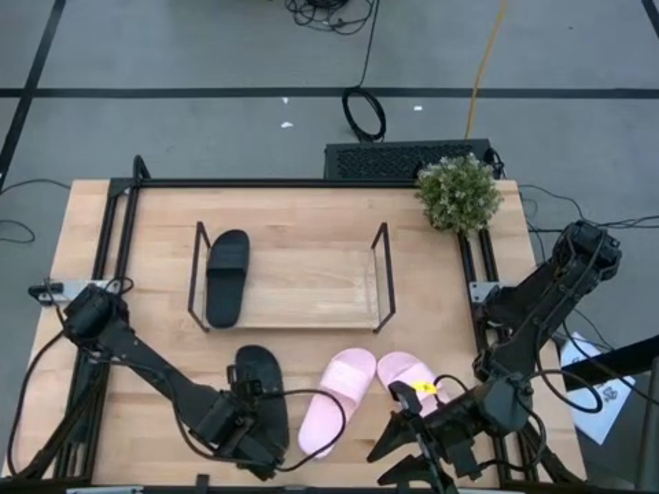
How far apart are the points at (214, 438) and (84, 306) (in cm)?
28.6
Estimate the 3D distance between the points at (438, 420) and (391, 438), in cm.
6.9
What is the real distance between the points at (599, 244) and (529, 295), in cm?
18.8
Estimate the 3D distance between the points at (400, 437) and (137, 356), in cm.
38.4
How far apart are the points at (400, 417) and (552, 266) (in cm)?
38.9
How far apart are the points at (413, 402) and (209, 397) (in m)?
0.283
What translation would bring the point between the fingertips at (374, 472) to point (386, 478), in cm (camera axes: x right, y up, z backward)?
1.8, -0.9, -0.3
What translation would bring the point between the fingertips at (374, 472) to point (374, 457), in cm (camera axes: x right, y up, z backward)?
-0.1, 2.3, 0.5
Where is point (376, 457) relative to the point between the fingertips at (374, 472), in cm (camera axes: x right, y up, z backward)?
0.3, 2.3, 0.5
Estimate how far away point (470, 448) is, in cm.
54.3
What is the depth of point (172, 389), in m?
0.623
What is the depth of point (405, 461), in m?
0.631
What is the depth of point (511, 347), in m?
0.647
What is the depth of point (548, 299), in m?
0.641
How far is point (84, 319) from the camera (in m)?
0.673
